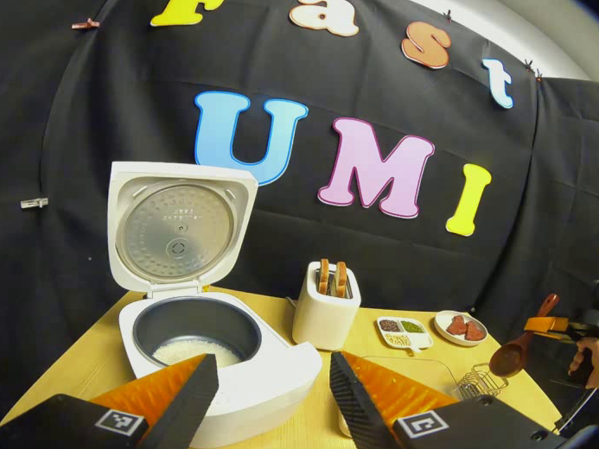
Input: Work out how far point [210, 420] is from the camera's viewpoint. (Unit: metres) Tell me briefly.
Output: In camera coordinates, point [210, 420] has a depth of 0.202 metres.
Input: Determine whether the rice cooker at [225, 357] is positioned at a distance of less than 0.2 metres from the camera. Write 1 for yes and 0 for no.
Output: 0
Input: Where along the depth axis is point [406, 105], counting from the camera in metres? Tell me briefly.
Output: In camera coordinates, point [406, 105] has a depth of 0.765 metres.
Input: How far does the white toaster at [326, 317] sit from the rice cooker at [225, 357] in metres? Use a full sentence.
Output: As the crow flies, the rice cooker at [225, 357] to the white toaster at [326, 317] is 0.228 metres.
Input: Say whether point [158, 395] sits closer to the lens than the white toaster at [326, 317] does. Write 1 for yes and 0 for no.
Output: 1
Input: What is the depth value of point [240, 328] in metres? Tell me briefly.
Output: The camera sees point [240, 328] at a depth of 0.437 metres.
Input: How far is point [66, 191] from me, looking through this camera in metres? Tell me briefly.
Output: The camera sees point [66, 191] at a depth of 0.625 metres.
